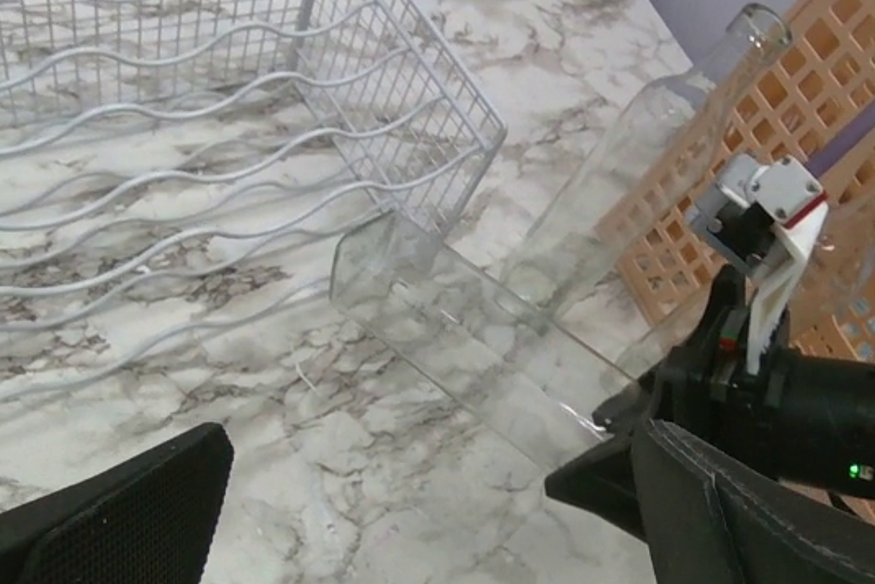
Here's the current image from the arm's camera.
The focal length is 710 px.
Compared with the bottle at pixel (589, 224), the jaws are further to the left in the image.
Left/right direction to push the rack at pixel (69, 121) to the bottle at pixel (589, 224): right.
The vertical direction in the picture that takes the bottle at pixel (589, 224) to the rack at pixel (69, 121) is up.
